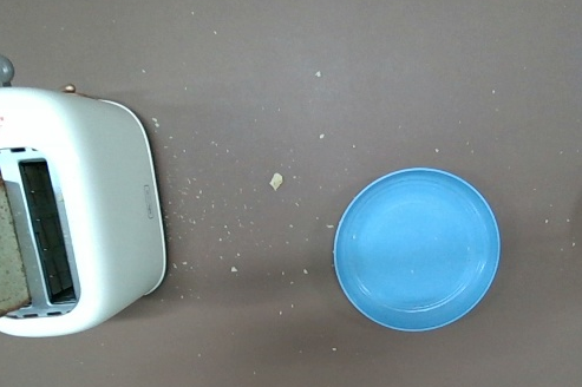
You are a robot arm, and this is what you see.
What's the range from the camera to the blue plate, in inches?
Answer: I'd estimate 22.1 inches.
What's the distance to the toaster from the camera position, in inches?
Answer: 15.2 inches.
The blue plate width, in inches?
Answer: The blue plate: about 7.8 inches.
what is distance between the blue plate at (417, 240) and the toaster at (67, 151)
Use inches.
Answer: Close to 14.9 inches.
